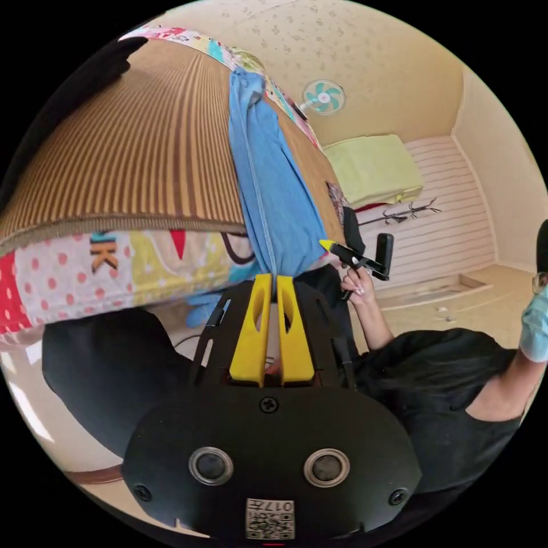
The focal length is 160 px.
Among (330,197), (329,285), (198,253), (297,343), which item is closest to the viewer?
(297,343)

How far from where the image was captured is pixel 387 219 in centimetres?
179.7

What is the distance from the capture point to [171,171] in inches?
5.27

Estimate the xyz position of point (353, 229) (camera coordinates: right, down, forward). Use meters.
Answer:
(0.457, -0.295, 0.878)

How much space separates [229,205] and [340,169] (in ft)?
6.894

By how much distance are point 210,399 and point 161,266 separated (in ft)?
0.440

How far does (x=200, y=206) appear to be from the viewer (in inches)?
6.38

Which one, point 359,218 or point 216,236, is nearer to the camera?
point 216,236

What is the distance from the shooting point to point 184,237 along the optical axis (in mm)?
149

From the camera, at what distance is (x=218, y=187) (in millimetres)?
188

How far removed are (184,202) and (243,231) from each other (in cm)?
9.2

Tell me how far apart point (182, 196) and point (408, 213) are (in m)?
2.453

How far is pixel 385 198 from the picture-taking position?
161.8cm

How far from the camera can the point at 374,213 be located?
1883mm

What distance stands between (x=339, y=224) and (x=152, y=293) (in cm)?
89.8

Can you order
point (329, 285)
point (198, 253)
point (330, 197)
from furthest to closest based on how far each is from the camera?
point (330, 197) > point (329, 285) > point (198, 253)

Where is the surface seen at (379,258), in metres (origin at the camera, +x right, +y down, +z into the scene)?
(0.263, -0.053, 0.366)

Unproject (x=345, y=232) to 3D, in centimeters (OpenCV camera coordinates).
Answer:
(39.6, -27.2, 86.3)

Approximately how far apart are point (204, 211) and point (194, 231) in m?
0.028

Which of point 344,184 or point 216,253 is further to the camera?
point 344,184

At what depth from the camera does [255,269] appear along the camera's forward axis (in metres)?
0.260

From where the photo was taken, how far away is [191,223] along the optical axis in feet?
0.502

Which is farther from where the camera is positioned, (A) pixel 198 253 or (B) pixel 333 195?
(B) pixel 333 195
